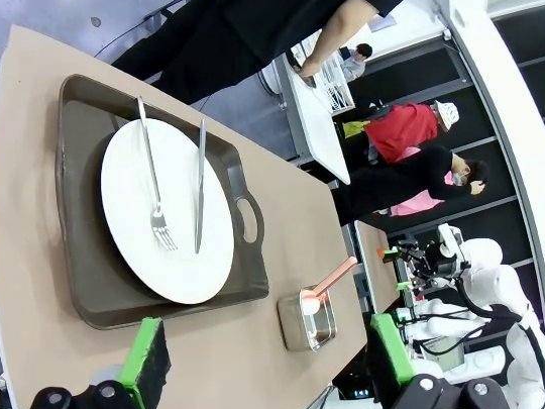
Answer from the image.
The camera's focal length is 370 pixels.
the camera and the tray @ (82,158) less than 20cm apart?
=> Nope
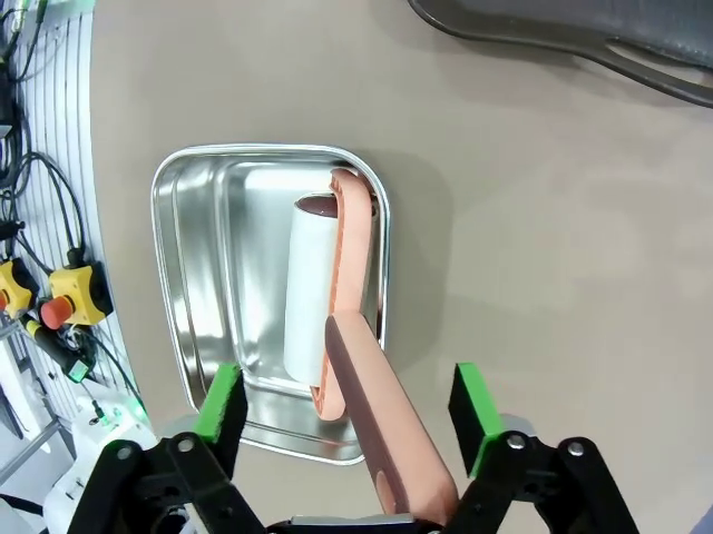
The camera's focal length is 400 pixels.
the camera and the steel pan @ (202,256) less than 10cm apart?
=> Nope
